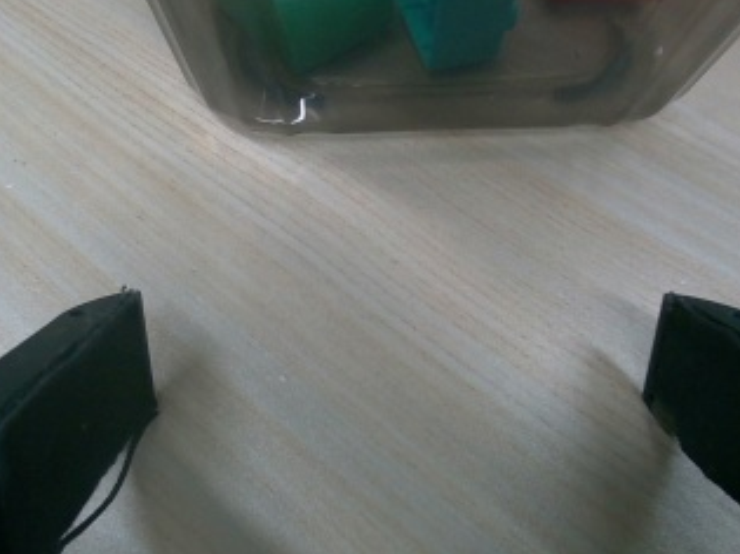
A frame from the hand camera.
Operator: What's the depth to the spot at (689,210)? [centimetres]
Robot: 12.0 cm
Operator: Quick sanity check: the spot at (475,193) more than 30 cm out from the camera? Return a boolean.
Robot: false
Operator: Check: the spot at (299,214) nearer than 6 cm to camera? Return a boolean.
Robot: false
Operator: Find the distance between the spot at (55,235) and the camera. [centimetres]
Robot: 11.2 cm
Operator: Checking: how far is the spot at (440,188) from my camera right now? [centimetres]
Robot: 12.0 cm
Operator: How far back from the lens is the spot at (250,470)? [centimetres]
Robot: 9.2 cm
